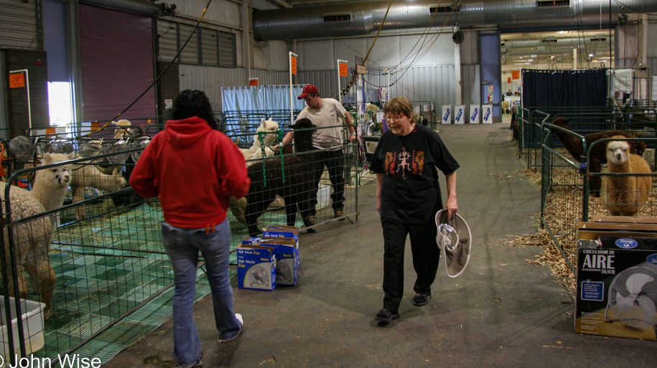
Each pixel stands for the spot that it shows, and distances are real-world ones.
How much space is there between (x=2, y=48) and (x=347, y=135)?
973cm

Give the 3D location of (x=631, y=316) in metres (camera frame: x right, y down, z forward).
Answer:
(1.99, 0.87, 3.10)

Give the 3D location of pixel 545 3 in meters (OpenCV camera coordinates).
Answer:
(8.07, -6.74, 17.56)

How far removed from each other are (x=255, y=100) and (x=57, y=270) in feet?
34.9

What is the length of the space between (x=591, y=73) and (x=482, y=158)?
495 cm

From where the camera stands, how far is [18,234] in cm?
335

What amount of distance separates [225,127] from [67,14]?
5.13 m

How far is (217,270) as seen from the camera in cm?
292

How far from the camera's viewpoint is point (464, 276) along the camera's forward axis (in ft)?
14.3

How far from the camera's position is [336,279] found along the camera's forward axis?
4.39 meters

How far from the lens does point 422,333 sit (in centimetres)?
329

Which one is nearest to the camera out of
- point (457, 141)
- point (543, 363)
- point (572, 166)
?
point (543, 363)

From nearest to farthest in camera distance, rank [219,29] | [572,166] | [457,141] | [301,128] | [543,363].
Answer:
[543,363]
[572,166]
[301,128]
[457,141]
[219,29]

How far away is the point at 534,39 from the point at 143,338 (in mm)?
28255

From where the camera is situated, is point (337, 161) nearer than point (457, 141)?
Yes

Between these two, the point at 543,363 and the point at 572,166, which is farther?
the point at 572,166

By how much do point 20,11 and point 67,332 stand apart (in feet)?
37.2

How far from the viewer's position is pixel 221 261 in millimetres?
2911

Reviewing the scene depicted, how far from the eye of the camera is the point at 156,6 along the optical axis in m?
15.6

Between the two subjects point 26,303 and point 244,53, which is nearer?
point 26,303

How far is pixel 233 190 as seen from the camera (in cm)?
275

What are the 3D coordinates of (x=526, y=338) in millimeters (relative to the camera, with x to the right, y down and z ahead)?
(1332, 1038, 3181)

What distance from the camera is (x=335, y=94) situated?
24728 mm
